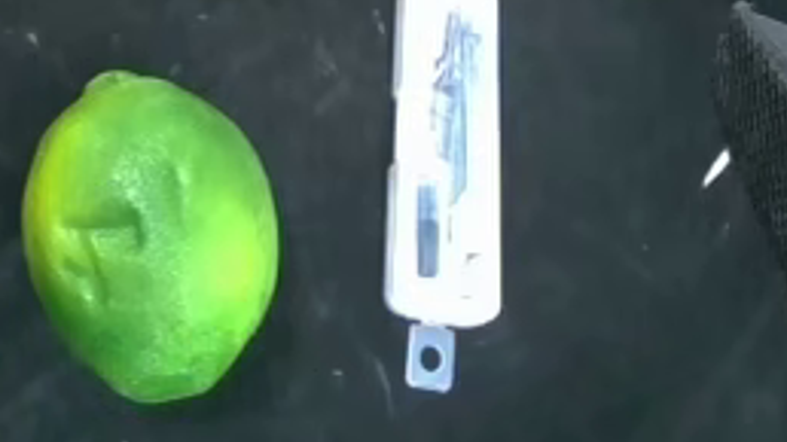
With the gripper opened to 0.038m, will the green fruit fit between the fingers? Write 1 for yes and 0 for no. 0
